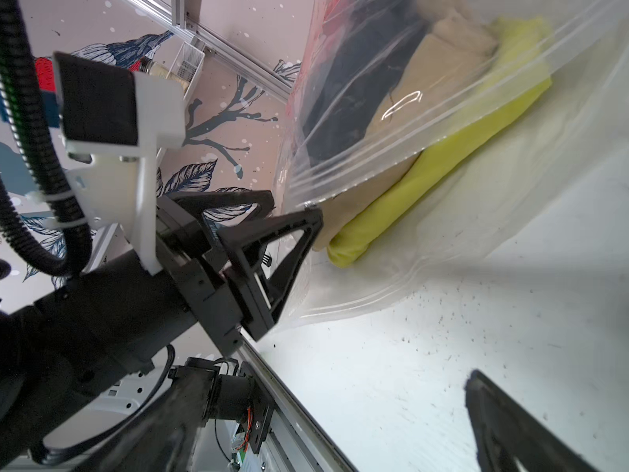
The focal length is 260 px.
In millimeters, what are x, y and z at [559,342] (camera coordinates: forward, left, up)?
(142, -139, -57)

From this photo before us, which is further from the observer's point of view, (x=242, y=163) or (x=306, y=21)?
(x=242, y=163)

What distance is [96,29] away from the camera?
2.314ft

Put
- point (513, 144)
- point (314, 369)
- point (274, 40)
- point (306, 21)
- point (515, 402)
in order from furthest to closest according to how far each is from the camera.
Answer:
1. point (274, 40)
2. point (306, 21)
3. point (314, 369)
4. point (513, 144)
5. point (515, 402)

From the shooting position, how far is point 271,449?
37.8cm

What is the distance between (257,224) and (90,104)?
3.41 inches

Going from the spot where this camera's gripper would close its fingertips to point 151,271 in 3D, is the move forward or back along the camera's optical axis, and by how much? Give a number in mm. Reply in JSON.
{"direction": "forward", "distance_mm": 54}

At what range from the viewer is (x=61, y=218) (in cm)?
12.9

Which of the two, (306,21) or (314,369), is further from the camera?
(306,21)

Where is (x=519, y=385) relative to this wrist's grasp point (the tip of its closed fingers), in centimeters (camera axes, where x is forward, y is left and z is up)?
(5.7, -11.7, -3.4)

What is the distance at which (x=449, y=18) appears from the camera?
182 millimetres

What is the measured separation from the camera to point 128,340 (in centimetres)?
14.2

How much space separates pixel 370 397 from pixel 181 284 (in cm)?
20.6

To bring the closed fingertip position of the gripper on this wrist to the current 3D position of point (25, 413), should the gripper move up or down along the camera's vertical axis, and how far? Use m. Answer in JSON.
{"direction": "down", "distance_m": 0.021}

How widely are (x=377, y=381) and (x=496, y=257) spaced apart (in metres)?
0.15

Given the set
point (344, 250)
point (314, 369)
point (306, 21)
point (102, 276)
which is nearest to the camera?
point (102, 276)

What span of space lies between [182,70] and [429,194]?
2.374 ft

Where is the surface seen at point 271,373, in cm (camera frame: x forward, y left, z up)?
(47.2, 7.3, -22.4)

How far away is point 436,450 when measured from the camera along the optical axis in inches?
7.25

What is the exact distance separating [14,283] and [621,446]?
94.7 centimetres

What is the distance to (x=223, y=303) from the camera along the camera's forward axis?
0.488 feet

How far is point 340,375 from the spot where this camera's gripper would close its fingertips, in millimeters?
228

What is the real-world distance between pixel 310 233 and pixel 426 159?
4.45 inches

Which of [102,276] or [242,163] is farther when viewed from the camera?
[242,163]

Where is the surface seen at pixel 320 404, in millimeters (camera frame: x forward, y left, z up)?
(315, -9, -186)

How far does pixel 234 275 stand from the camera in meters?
0.16

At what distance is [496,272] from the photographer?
0.18m
